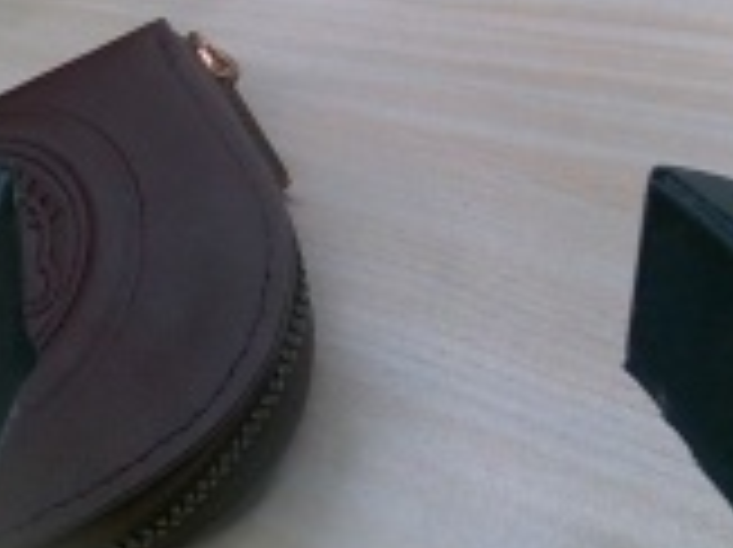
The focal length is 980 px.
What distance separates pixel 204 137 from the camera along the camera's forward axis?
0.158 meters

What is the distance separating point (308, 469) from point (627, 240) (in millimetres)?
66

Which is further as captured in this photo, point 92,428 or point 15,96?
point 15,96

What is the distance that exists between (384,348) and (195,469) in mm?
44

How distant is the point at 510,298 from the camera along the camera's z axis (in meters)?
0.170

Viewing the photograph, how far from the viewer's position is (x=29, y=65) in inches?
8.49

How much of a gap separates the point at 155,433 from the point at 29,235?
0.135ft

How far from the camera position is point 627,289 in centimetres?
16.9

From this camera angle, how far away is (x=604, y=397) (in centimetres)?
16.0

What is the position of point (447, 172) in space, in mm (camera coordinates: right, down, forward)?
(14, -19, 185)

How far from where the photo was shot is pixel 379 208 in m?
0.183

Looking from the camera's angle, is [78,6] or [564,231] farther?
[78,6]

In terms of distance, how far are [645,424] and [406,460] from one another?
36 millimetres

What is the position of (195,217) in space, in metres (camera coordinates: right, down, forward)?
(-0.027, -0.009, 0.150)

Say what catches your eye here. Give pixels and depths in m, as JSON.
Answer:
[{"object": "pouch", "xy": [146, 235], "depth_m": 0.149}]

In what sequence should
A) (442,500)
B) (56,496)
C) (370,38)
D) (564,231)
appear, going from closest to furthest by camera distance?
(56,496) → (442,500) → (564,231) → (370,38)

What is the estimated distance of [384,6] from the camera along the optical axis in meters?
0.209

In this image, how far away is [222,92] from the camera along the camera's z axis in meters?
0.165
